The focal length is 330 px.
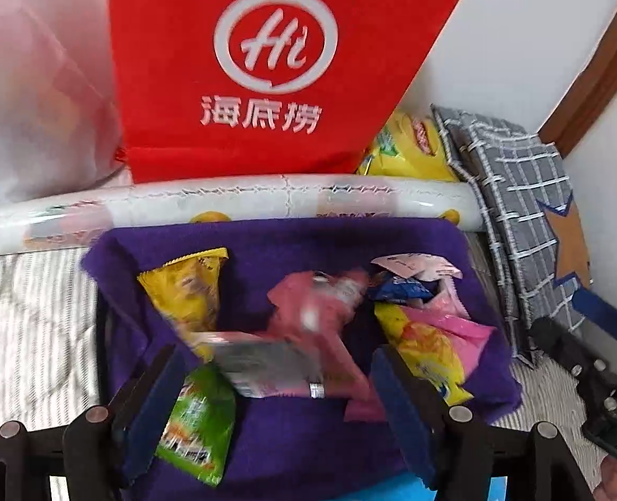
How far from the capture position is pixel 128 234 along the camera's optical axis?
0.703 ft

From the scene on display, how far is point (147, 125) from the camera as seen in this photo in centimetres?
22.3

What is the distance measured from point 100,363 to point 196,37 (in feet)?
0.723

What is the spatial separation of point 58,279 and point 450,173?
442 mm

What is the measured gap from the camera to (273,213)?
25.7 cm

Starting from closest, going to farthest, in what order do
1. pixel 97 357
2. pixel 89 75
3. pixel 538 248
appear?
pixel 97 357 < pixel 89 75 < pixel 538 248

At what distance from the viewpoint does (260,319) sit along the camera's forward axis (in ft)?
0.801

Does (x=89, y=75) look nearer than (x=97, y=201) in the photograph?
No

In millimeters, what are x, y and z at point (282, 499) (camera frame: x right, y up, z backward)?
(-13, -157, -161)

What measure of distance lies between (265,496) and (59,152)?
0.299 m

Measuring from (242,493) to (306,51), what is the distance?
0.305 meters

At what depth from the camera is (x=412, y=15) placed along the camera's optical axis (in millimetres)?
175

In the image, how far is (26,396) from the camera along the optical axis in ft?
0.510

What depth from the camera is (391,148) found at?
13.49 inches

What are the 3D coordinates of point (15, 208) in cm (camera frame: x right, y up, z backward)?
(-23.1, 3.8, -17.9)

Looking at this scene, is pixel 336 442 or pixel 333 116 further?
pixel 333 116

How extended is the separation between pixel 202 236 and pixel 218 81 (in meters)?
0.118

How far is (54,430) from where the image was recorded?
2.28 inches

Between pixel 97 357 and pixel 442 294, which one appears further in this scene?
pixel 442 294

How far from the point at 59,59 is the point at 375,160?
31.7 centimetres

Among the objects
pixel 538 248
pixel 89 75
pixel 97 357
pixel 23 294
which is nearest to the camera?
pixel 97 357

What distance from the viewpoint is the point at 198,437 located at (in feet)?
0.503

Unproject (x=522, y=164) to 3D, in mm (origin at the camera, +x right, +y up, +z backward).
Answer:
(324, 131, -400)
